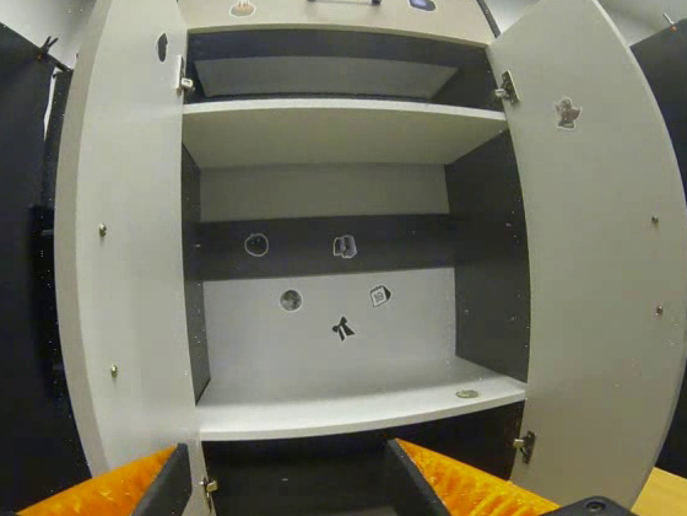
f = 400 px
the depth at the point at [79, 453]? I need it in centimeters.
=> Estimated at 88.6cm.
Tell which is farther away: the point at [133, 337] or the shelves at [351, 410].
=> The shelves at [351, 410] is the farther one.
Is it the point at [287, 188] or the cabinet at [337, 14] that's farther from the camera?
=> I'd go with the point at [287, 188].
